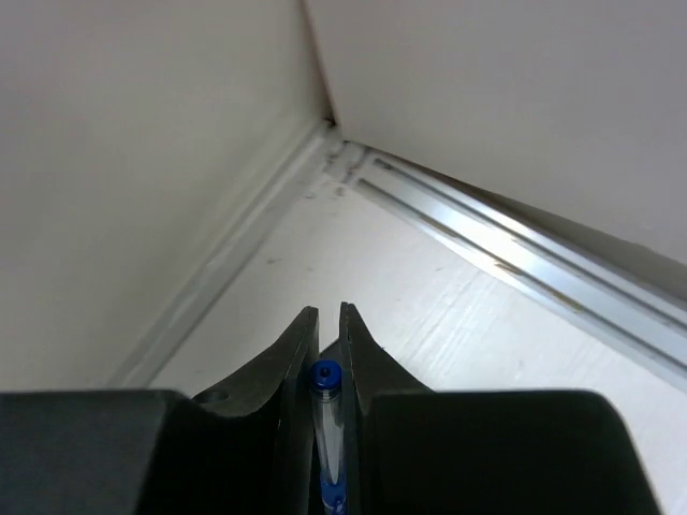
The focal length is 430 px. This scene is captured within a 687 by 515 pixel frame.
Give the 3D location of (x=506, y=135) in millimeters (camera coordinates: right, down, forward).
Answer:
(126, -98, 331)

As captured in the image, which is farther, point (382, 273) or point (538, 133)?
point (382, 273)

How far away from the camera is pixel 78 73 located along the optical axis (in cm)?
26.0

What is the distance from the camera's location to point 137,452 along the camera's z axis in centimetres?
3.1

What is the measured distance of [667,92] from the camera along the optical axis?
230 mm

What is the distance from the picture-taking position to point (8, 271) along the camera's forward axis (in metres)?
0.298

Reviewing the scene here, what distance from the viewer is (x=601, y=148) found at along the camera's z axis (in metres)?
0.284

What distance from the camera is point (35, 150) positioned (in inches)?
10.47

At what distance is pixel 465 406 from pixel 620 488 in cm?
1.2

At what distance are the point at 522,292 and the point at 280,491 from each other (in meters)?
0.345

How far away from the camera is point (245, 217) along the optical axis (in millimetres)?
483

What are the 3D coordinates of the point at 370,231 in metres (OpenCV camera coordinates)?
(0.025, -0.029, 0.420)

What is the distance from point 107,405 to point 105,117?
315mm

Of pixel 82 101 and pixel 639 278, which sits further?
pixel 639 278

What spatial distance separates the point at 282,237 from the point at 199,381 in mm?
165

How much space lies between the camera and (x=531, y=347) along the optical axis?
0.346 metres

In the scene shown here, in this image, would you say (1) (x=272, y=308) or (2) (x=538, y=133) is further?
(1) (x=272, y=308)

